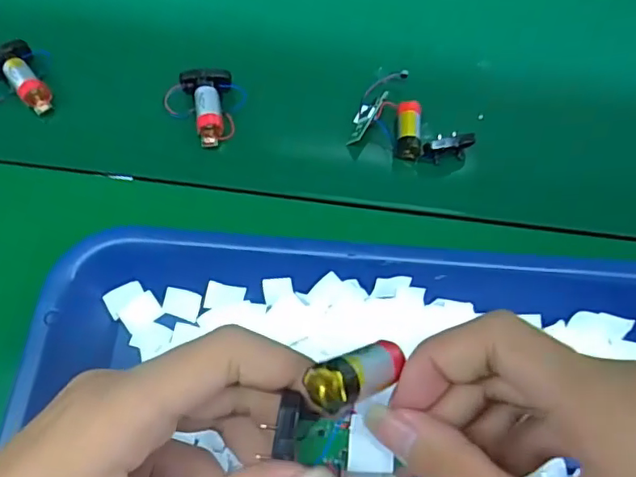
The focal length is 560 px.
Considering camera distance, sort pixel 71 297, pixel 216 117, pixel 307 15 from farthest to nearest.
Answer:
pixel 307 15 > pixel 216 117 > pixel 71 297

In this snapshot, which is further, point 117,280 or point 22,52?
point 22,52

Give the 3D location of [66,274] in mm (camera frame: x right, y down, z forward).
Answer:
(-125, 18, 279)

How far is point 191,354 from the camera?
163 millimetres

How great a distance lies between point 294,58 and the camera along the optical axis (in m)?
0.611

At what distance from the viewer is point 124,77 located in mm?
553

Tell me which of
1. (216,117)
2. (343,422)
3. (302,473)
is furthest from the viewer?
(216,117)

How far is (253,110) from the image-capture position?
2.024 ft

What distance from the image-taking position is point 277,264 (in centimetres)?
29.3

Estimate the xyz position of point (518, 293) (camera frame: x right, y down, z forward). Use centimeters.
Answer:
(10.8, 2.9, 29.7)

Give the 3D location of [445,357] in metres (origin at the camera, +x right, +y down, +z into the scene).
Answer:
(0.039, 0.036, 0.169)

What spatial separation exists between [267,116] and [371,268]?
0.378m

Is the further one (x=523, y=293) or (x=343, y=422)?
(x=523, y=293)

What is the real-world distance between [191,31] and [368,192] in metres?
0.253

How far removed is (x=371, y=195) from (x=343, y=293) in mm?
342

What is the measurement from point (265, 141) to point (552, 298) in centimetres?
40.3

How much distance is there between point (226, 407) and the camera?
0.183m

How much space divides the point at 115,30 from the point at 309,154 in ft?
0.762

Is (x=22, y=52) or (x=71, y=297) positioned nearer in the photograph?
(x=71, y=297)

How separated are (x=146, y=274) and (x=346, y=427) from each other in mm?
161

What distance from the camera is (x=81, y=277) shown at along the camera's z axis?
28.4 centimetres

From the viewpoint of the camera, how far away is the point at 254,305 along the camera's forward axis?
0.302 metres

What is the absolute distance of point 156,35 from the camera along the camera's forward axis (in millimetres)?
565
